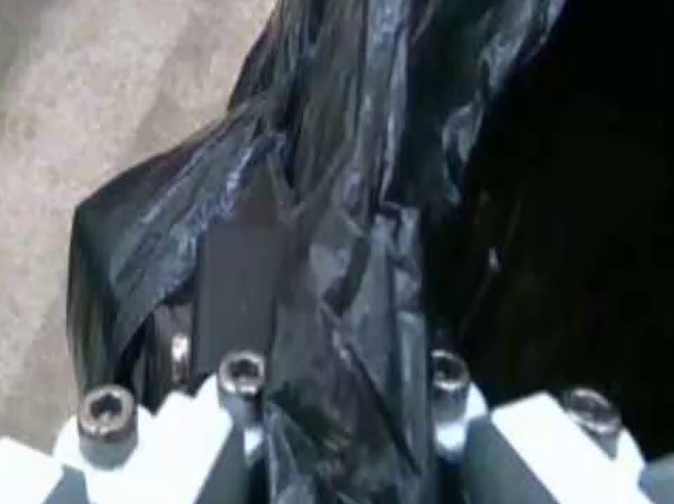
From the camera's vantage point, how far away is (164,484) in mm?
78

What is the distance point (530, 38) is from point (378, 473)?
6.4cm

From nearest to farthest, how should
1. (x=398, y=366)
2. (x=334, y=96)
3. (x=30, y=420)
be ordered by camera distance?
(x=398, y=366) < (x=334, y=96) < (x=30, y=420)

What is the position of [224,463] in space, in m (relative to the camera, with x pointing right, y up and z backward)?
(-0.014, -0.020, -0.087)

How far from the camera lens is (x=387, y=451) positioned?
0.302ft

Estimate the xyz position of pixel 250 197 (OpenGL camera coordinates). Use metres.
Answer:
(-0.017, 0.008, -0.133)

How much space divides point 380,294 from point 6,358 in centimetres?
50.9

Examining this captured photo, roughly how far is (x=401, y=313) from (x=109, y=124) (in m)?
0.610

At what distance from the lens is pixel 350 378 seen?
0.095 m

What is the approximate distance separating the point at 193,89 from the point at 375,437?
0.630 metres

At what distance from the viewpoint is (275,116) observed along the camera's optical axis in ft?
0.472

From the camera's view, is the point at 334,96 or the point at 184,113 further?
the point at 184,113

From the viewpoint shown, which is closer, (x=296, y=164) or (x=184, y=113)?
(x=296, y=164)

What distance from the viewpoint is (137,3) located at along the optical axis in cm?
74.1

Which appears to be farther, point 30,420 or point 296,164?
point 30,420

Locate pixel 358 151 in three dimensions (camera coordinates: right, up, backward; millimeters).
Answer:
(3, 12, -108)

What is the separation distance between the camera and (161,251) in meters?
0.134

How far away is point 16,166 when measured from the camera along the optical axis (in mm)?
617

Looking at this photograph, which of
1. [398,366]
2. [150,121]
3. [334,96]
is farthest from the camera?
[150,121]

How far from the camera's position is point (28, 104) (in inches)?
25.81

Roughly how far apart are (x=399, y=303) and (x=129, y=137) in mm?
594

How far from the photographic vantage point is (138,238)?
0.453 feet

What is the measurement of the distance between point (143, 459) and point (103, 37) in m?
0.697
